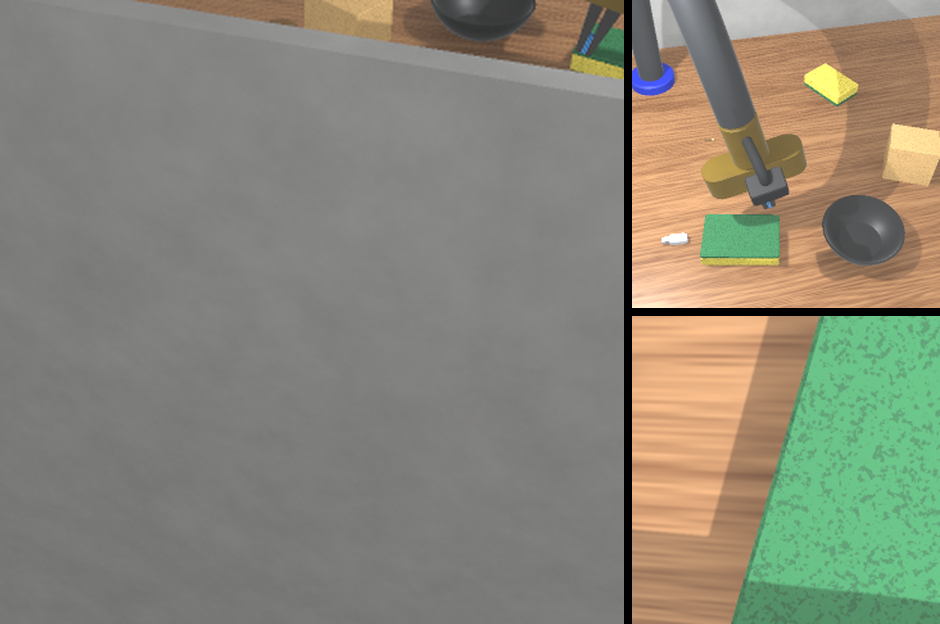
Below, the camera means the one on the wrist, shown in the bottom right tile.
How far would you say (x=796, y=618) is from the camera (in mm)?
126

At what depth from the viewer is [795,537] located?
0.410ft

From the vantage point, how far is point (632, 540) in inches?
6.16

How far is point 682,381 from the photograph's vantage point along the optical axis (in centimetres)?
15.2

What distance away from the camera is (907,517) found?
0.12m

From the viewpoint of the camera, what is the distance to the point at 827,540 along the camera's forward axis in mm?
124

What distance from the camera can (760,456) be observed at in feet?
0.49

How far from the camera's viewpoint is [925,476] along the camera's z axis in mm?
121

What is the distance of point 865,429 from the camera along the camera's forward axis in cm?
12.2
